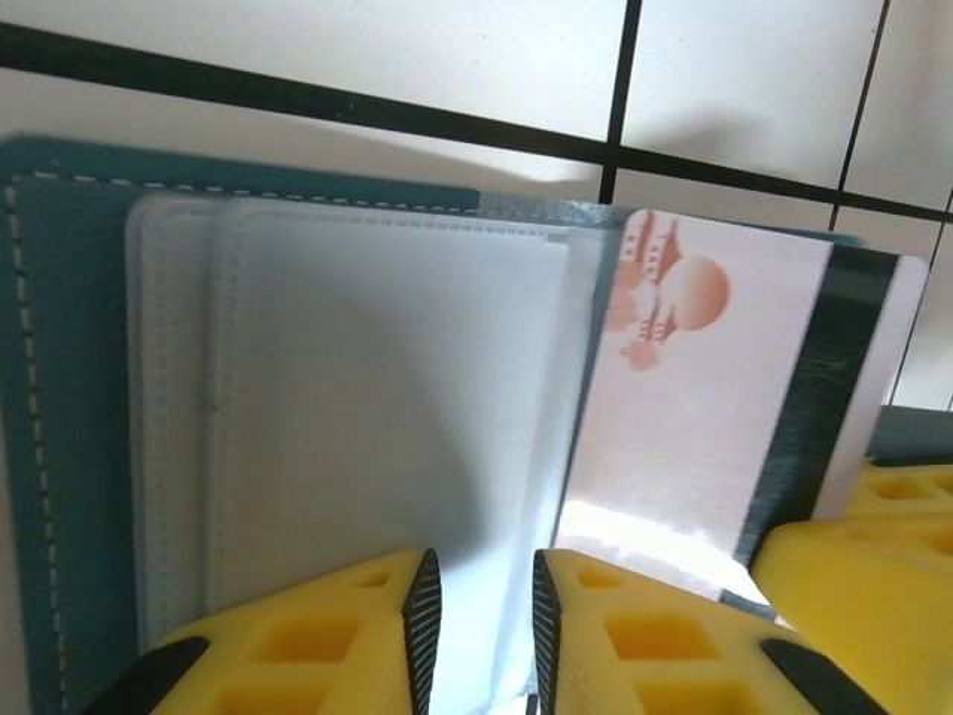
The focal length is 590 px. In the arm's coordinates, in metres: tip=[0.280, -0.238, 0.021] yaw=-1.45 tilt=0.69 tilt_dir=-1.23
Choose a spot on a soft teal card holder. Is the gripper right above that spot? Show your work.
Soft teal card holder: pixel (75, 417)
Spot straight below the gripper: (460, 557)
Error right in the picture ≈ -0.048 m
Error up in the picture ≈ 0.037 m
Picture right, in the arm's axes = (cos(yaw), sin(yaw)) = (cos(-1.45), sin(-1.45)) = (0.121, -0.993)
Picture up, in the arm's axes = (-sin(yaw), cos(yaw)) = (0.993, 0.121)
Move = error right × picture right + error up × picture up = -0.048 × (0.121, -0.993) + 0.037 × (0.993, 0.121) = (0.031, 0.052) m
New position = tip + move = (0.280, -0.238) + (0.031, 0.052) = (0.311, -0.186) m
Distance to move = √(0.031² + 0.052²) = 0.061 m
Lined up (within 0.02 m)? 0.061 ≥ 0.02, so no
